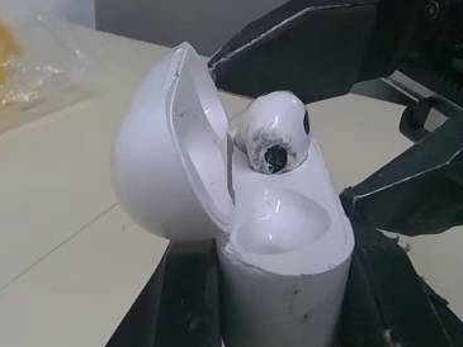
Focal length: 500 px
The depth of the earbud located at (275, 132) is 80 mm.
